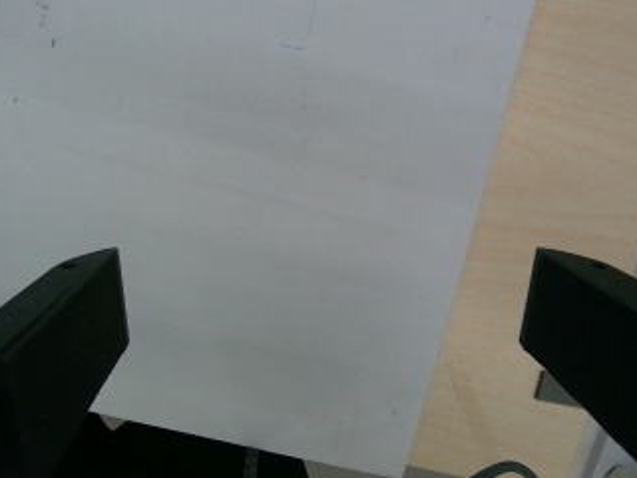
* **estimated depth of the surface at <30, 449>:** 5.7 cm
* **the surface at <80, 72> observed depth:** 26.9 cm
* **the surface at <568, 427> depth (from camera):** 34.3 cm
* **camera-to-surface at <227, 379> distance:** 30.0 cm
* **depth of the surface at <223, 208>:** 28.6 cm
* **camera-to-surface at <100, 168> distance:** 27.8 cm
